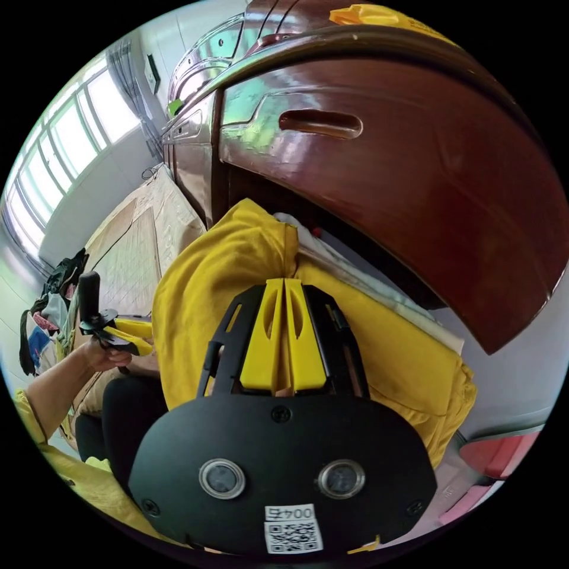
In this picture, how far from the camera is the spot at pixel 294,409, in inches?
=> 2 in.
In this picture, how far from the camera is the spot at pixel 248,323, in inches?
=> 3 in.
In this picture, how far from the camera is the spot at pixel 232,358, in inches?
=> 3 in.
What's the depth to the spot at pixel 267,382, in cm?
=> 6 cm.
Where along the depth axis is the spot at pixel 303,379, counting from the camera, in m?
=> 0.06 m.
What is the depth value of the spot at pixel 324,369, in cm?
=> 6 cm.
